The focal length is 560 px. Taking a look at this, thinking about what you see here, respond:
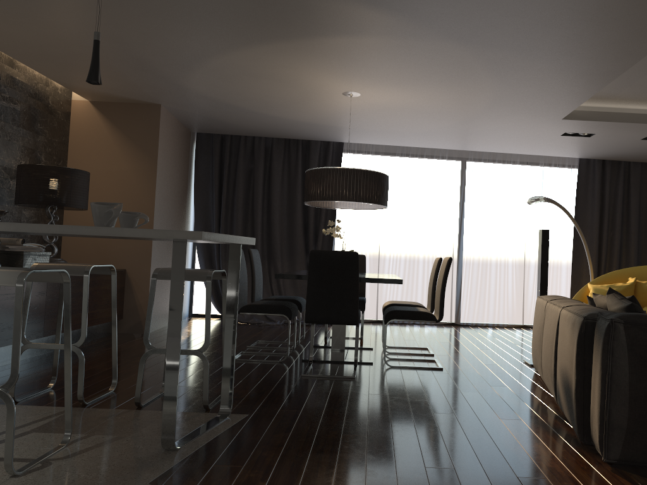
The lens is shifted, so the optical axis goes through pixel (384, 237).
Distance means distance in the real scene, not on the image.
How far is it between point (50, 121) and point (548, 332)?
5238mm

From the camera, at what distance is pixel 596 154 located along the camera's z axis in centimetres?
764

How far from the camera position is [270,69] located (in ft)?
15.6

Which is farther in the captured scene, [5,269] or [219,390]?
[219,390]

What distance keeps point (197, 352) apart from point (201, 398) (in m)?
0.45

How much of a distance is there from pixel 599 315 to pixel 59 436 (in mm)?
2684

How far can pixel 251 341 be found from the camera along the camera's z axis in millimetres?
5767

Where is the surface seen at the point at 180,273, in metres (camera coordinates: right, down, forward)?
(-0.93, 0.16, 2.52)

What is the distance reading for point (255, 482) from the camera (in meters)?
2.21

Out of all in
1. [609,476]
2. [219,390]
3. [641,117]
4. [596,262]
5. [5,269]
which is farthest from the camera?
[596,262]

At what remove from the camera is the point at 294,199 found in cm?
775

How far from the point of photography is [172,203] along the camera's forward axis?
6685 millimetres

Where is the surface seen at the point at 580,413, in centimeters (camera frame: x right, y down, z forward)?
(101, 91, 288)

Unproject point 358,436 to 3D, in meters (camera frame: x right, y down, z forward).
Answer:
(-0.13, 1.02, 2.85)

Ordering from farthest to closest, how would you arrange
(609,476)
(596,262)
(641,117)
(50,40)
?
(596,262) → (641,117) → (50,40) → (609,476)

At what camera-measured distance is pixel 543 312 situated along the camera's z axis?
432 cm

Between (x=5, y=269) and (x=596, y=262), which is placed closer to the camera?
(x=5, y=269)

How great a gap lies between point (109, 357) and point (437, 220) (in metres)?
4.89

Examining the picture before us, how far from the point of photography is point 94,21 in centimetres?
392

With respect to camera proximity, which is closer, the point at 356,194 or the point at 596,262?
the point at 356,194

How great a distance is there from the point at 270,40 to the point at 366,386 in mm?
2635

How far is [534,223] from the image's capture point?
27.4 feet

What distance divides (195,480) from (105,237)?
4.27 feet
